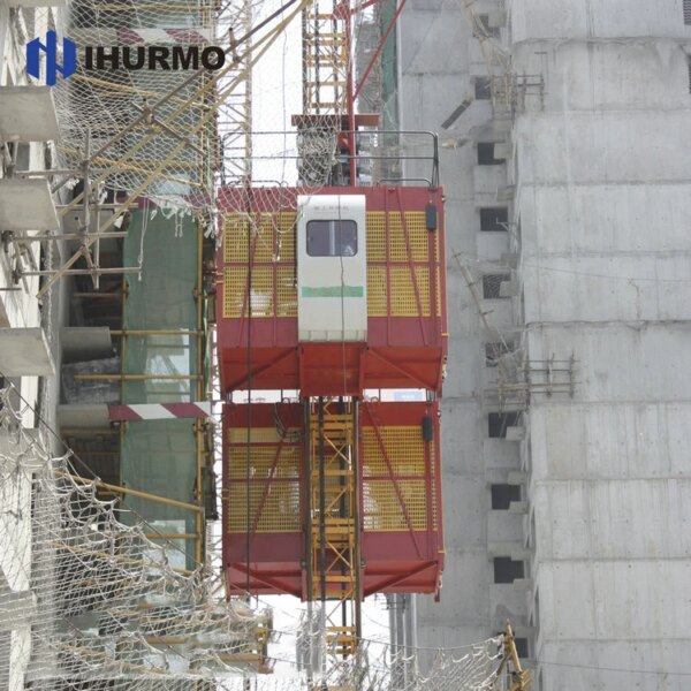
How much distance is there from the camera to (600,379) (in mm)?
71500

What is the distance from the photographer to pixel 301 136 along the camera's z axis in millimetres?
49406

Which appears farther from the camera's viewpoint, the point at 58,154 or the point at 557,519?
the point at 557,519

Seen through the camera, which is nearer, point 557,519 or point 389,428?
point 389,428

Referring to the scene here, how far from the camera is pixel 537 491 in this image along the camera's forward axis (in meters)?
70.2

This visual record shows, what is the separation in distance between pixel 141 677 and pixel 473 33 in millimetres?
51465

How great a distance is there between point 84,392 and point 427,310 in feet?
33.4

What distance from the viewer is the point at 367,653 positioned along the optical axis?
29.4m

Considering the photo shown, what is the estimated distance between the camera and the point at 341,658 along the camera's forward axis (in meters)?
45.8

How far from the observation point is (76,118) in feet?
124

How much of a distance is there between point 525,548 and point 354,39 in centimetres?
2009

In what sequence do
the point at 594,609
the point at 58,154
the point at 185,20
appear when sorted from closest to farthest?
the point at 58,154, the point at 185,20, the point at 594,609

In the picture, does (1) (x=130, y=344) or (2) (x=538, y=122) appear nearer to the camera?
(1) (x=130, y=344)

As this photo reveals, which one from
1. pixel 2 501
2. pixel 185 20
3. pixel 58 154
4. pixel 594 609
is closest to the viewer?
pixel 2 501

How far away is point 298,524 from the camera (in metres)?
46.1

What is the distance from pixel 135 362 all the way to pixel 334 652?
1159 cm

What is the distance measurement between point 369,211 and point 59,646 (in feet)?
55.0

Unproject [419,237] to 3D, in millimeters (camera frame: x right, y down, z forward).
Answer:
(1692, -2453, 44062)

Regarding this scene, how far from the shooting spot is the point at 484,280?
77.2 meters

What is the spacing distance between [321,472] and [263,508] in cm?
205

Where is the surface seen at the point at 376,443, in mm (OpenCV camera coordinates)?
(733, 2365, 46469)

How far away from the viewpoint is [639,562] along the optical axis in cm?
6938

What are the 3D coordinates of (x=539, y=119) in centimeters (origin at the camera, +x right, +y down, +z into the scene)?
(755, -880, 7525)
